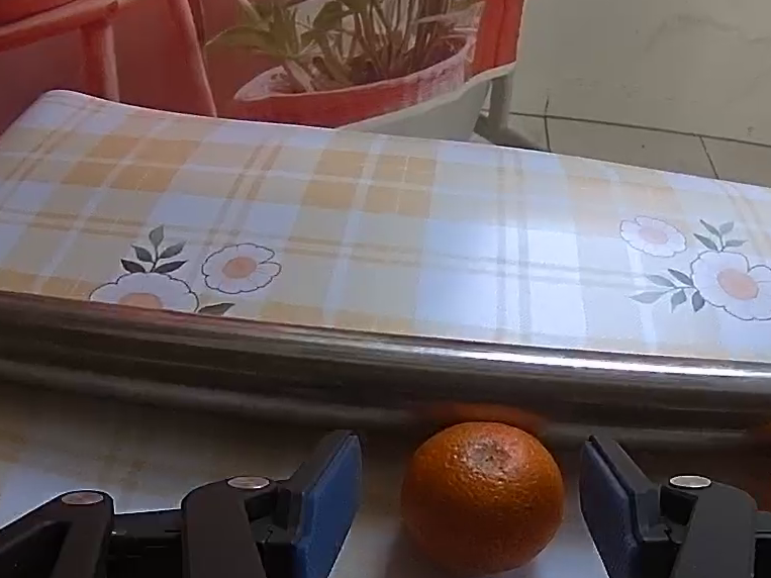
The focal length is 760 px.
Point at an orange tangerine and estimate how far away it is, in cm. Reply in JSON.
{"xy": [483, 497], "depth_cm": 16.3}
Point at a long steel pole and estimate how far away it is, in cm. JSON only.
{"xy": [380, 346], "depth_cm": 19.5}
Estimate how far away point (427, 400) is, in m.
0.19
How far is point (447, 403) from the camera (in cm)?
19.4
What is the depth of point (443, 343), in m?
0.20
